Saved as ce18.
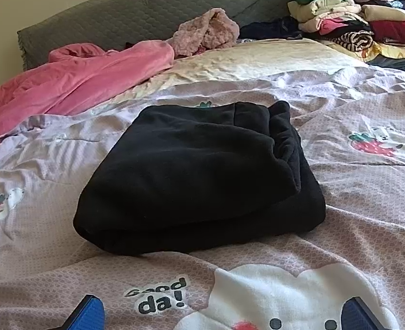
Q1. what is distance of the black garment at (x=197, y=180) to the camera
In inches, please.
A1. Around 8.6 inches.

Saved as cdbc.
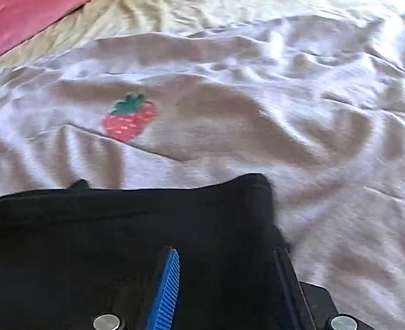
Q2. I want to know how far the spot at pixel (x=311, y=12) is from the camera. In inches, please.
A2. Around 21.1 inches.

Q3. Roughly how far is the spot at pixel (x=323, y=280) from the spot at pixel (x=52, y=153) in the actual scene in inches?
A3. Around 10.0 inches.

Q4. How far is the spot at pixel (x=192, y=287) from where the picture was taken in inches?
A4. Around 6.7 inches.

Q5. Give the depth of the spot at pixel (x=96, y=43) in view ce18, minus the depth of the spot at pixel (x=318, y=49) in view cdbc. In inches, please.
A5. 63.6 inches.

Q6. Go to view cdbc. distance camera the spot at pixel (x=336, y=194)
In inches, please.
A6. Around 8.4 inches.

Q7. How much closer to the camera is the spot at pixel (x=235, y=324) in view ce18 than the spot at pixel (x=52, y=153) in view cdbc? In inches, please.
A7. 5.7 inches.

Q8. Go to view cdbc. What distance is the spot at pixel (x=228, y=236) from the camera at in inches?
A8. Around 7.2 inches.

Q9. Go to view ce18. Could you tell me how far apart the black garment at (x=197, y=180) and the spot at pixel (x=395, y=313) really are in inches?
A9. Around 6.5 inches.

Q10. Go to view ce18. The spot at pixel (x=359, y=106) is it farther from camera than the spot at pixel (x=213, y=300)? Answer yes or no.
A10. Yes.

